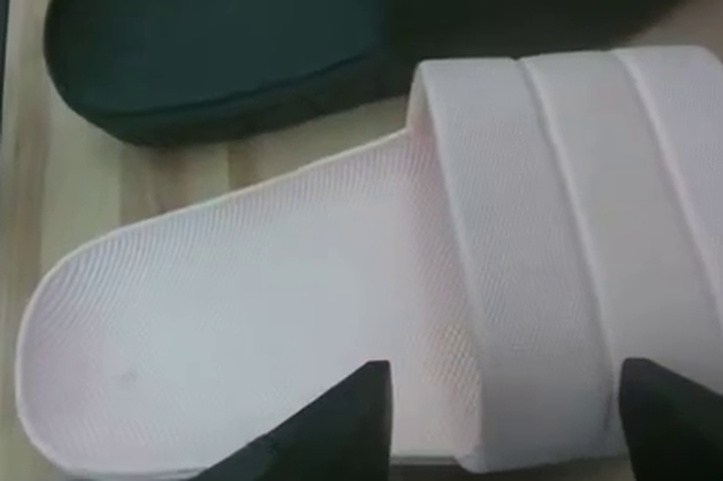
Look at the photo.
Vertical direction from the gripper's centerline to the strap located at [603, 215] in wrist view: up
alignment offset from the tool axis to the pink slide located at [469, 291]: left: 0.7 cm, then up: 1.4 cm
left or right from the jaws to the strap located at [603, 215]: right
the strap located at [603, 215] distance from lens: 11.7 cm
